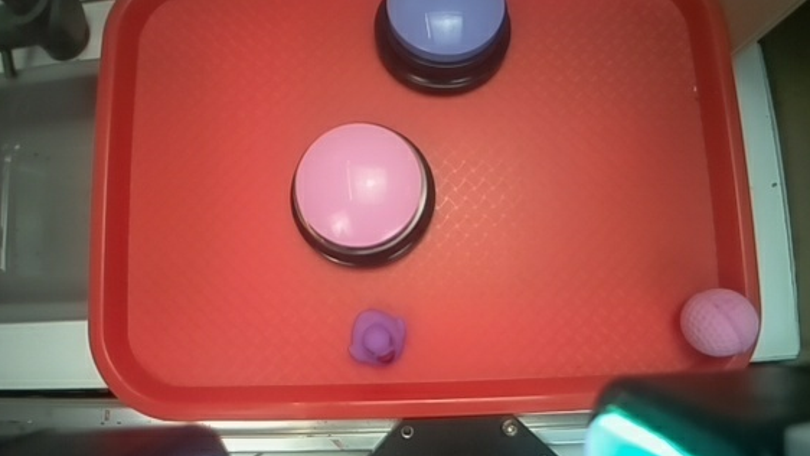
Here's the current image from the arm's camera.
Would you mind estimating how wide the pink ball is? -> 45 millimetres
Depth check: which is nearer the camera, the red tray or the pink button at (361, 191)? -> the pink button
From where this photo was taken, how far away is the duck? -> 271 millimetres
